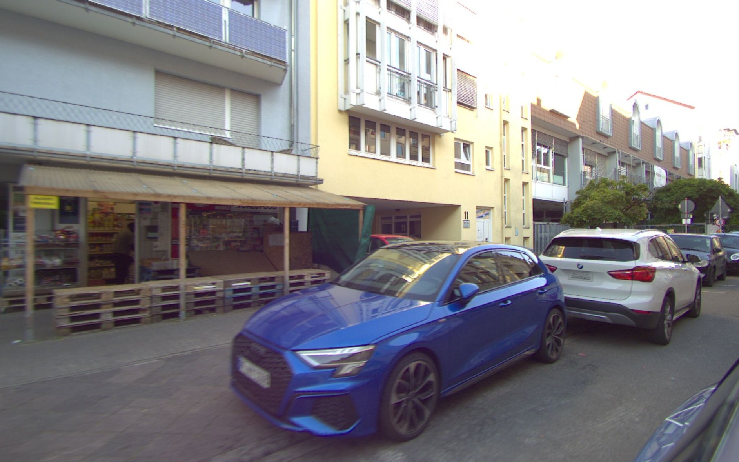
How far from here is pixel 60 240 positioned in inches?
295

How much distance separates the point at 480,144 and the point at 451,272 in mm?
13356

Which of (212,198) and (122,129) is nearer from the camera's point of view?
(212,198)

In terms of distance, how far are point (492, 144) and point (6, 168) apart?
56.0 feet

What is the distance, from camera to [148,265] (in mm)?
8676

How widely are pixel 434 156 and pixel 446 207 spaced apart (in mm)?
2702

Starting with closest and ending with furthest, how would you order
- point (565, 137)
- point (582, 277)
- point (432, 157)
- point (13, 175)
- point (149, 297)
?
point (582, 277)
point (149, 297)
point (13, 175)
point (432, 157)
point (565, 137)

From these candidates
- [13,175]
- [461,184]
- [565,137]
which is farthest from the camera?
[565,137]

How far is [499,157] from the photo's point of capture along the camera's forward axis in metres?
18.7

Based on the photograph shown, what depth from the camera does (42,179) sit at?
19.0ft

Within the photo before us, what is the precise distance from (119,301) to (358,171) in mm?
8072

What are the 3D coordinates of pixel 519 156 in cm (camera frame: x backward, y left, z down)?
(-1995, -768, -368)

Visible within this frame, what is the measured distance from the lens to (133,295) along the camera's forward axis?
614 cm

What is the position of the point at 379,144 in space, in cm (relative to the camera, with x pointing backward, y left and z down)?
(-1377, -36, -294)

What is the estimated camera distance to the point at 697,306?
7.22m

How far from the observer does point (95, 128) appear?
7.40 meters

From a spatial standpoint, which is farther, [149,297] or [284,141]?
[284,141]

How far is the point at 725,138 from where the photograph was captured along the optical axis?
6040 centimetres

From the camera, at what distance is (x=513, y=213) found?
64.0 ft

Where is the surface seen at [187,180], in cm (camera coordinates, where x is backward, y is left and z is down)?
(-849, 398, -105)

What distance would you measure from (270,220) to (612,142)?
23.4 metres

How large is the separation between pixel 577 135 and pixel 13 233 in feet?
92.9

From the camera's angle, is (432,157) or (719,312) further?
(432,157)
